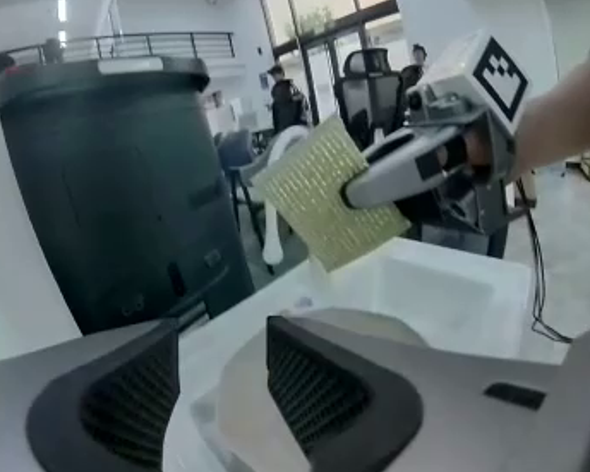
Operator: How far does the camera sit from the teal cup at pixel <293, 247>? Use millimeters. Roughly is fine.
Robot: no teal cup in this image
